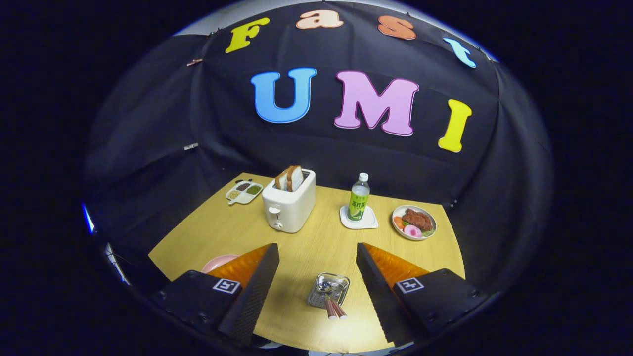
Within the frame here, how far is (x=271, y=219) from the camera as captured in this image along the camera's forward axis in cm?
51.3

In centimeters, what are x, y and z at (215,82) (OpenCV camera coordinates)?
(-61.1, -68.2, 59.3)

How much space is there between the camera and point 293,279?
37.0 cm

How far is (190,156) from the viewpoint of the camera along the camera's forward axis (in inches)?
31.76

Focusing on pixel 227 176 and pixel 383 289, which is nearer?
pixel 383 289

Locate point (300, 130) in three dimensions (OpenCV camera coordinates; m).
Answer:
(-0.096, -0.289, 0.707)

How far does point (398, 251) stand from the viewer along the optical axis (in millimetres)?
445

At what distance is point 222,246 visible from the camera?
0.443 m

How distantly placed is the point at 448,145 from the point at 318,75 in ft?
2.291

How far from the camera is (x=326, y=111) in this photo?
2.067 feet

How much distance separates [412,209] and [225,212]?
2.626 ft

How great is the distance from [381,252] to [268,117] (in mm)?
784

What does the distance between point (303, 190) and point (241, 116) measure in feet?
1.983

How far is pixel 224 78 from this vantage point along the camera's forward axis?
58.0 cm

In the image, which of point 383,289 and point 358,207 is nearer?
point 383,289

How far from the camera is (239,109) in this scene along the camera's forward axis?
68.9 cm

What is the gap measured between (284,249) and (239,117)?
2.509 ft

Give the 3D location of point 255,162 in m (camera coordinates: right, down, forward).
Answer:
(-0.377, -0.145, 0.877)

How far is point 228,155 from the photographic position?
2.865ft

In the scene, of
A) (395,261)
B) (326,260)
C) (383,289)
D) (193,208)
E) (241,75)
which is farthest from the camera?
(193,208)

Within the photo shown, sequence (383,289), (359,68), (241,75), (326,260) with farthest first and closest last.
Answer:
(241,75), (359,68), (326,260), (383,289)

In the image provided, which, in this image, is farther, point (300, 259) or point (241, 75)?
point (241, 75)

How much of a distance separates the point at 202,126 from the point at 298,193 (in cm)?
89.0
